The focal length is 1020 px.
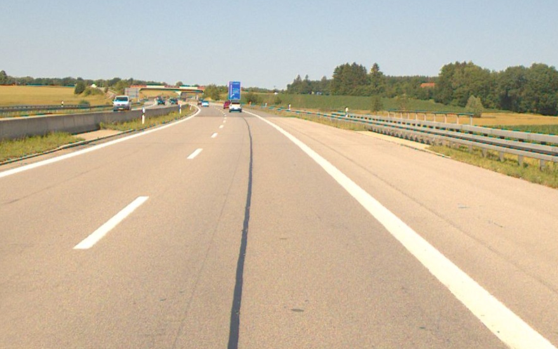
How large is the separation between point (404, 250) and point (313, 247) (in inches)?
38.3

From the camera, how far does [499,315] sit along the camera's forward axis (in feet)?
25.6

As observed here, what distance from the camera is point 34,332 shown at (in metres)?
7.06

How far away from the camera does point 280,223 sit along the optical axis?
1314 centimetres

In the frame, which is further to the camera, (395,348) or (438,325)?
(438,325)

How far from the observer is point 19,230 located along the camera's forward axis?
12.5 m

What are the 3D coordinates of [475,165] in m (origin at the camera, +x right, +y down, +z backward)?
(4.93, -0.21, -25.66)

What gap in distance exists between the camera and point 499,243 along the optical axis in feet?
37.5

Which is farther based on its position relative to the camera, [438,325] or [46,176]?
[46,176]

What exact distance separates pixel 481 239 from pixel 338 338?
17.4ft

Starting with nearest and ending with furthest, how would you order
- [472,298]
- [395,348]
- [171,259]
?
[395,348]
[472,298]
[171,259]

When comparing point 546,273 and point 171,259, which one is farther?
point 171,259

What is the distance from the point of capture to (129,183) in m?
19.7

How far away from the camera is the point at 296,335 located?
680 centimetres

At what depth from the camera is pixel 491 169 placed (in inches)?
953

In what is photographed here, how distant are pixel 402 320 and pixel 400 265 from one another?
2.49 meters

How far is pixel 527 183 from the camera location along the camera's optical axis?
19859 mm

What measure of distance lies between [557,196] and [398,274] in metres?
8.86

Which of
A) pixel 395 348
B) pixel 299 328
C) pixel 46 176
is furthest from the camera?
pixel 46 176

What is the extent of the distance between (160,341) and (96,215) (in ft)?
25.3

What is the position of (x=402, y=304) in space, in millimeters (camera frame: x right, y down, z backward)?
(931, 937, -7806)

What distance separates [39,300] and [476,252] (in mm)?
4717

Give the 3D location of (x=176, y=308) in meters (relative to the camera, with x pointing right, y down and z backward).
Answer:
(-0.78, 0.97, -7.91)
